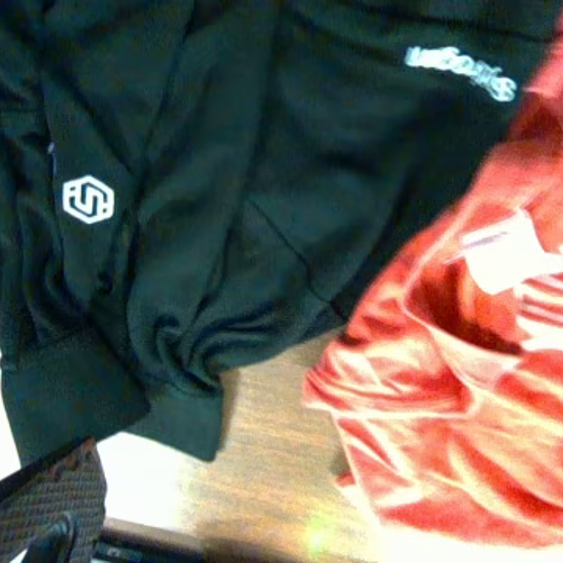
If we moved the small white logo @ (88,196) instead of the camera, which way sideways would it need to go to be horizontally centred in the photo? right
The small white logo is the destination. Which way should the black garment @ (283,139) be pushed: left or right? left
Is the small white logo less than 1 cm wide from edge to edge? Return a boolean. false
